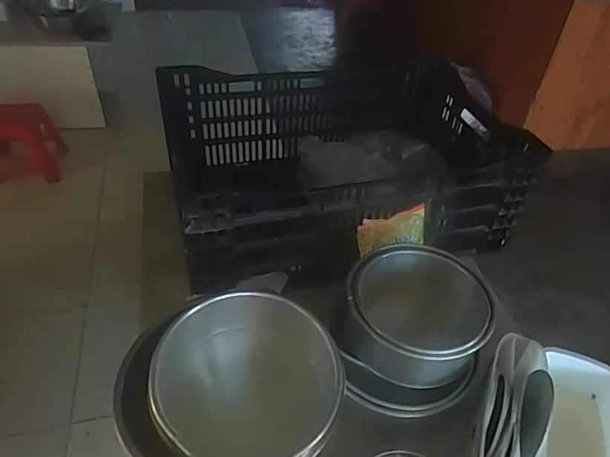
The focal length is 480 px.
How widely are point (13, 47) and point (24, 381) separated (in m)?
1.280

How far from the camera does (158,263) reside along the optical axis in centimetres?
90.5

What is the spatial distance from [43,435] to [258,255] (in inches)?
37.48

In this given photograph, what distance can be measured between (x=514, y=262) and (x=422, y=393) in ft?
5.023

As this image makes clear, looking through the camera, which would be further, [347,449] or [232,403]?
[347,449]

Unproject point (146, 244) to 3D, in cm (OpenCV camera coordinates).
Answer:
(-29.4, 3.0, 91.1)

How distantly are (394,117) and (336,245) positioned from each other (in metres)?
0.447

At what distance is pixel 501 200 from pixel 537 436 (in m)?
0.411

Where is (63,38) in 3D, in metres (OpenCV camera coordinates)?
(-0.926, -0.731, 1.905)

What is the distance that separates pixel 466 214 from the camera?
82.2cm

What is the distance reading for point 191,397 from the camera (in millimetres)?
565

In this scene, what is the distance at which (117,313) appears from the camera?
5.094ft

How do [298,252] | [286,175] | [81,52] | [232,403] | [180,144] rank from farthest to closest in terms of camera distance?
[81,52], [286,175], [180,144], [298,252], [232,403]

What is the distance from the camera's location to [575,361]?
675 mm

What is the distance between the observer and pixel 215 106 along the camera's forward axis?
95.3cm

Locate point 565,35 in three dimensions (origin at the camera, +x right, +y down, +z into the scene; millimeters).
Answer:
(1243, -922, 2205)

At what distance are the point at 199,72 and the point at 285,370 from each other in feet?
1.925

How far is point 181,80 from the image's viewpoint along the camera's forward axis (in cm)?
88.4

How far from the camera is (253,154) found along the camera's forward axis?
3.461 ft

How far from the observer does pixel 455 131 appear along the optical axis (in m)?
1.017

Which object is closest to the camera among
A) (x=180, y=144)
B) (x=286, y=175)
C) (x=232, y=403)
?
(x=232, y=403)

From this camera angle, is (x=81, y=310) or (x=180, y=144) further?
(x=81, y=310)

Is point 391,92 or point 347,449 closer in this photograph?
point 347,449
